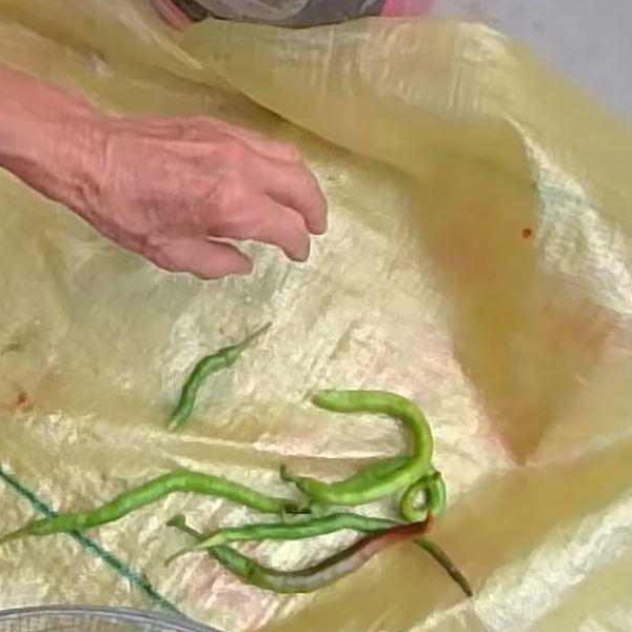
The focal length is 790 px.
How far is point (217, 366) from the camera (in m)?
0.587
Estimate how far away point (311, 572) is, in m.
0.551
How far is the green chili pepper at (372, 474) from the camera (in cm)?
57.6
